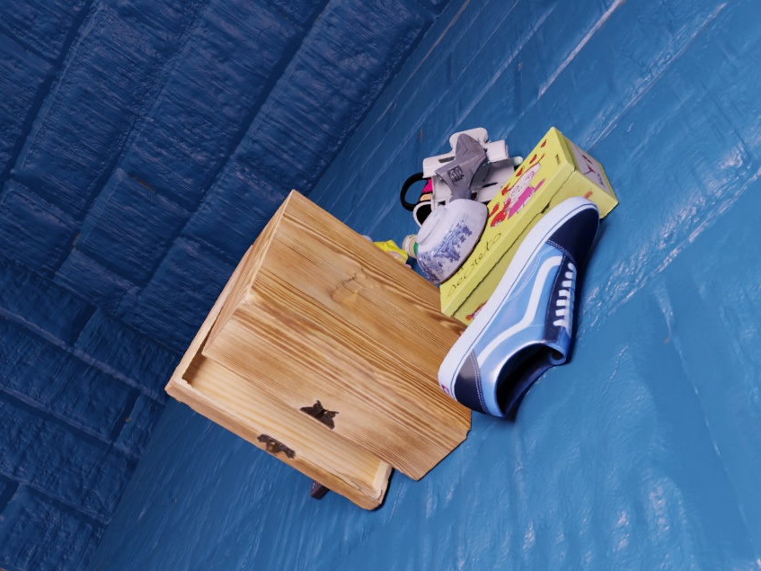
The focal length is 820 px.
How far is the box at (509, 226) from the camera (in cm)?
93.5
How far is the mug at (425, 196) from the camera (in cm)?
128.1
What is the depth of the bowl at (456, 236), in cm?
97.7
